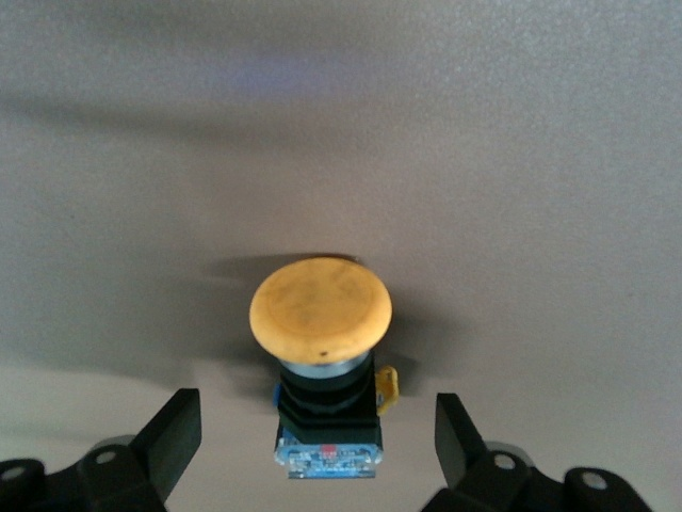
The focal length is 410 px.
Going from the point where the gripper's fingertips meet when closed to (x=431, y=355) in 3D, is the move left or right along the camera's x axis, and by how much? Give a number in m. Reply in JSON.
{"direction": "right", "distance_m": 0.042}

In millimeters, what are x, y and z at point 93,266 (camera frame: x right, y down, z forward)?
(-79, 2, 129)

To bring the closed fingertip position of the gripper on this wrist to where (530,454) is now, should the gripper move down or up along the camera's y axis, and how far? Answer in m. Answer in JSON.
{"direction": "down", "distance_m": 0.027}

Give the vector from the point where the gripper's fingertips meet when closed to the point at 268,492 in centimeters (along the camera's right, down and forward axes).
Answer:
(-2.9, 5.6, 4.5)

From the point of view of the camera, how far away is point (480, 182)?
0.113m

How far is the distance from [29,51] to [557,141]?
0.130 m

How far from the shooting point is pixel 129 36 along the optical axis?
9.3 cm

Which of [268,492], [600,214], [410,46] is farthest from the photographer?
[268,492]

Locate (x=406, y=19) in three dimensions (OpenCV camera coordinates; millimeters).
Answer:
(14, -53, 91)

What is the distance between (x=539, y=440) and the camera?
0.181m

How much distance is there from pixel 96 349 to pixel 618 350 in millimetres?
191

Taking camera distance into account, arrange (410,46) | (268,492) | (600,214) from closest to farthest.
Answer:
(410,46) → (600,214) → (268,492)

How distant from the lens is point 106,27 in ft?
0.302

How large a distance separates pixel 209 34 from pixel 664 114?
11.2cm

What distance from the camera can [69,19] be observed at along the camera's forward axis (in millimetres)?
91

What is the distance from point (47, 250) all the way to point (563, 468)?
0.758 feet

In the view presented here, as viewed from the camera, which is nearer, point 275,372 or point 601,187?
point 601,187

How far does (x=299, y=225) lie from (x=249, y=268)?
0.074ft

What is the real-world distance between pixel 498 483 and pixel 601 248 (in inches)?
2.97

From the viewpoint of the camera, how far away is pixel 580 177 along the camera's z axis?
0.366 feet

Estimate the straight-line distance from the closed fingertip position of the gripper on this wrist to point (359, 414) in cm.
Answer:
4.3

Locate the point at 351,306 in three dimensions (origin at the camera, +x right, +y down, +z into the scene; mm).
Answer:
(2, 12, 110)

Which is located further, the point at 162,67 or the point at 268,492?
the point at 268,492

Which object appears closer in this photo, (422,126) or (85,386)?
(422,126)

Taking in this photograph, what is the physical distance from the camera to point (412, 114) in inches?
4.04

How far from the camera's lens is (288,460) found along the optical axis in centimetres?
13.8

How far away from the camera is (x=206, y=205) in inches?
4.62
